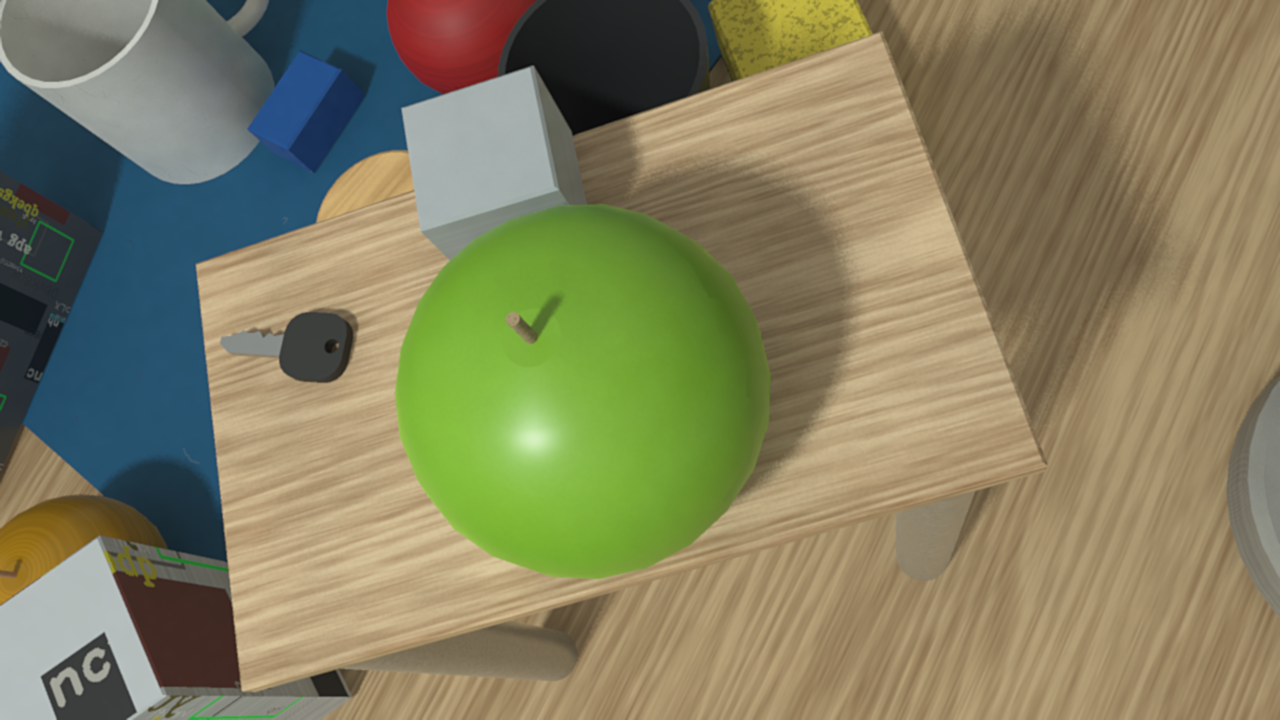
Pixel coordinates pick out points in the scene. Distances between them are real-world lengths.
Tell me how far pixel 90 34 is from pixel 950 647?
49.7 centimetres

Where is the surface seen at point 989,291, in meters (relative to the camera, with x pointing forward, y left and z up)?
(0.460, -0.147, 0.029)

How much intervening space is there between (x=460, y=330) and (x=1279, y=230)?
0.381 metres

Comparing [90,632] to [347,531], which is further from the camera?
[90,632]

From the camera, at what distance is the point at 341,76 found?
53.6 cm

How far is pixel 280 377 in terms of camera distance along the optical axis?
0.287m

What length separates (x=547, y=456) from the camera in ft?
0.634

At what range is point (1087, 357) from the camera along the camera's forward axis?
44.3cm

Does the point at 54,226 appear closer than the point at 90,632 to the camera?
No

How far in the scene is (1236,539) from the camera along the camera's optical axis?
1.333 ft

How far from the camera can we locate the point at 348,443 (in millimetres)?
277

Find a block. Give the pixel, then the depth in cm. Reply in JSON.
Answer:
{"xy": [306, 111], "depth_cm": 53.0}

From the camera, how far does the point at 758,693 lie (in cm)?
43.3

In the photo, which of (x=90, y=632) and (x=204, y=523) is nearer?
(x=90, y=632)

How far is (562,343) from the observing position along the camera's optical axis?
0.636 ft

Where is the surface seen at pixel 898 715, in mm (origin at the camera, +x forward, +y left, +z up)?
(420, -99, -137)

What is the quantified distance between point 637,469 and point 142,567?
260 mm

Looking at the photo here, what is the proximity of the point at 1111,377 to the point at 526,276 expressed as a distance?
0.318 metres
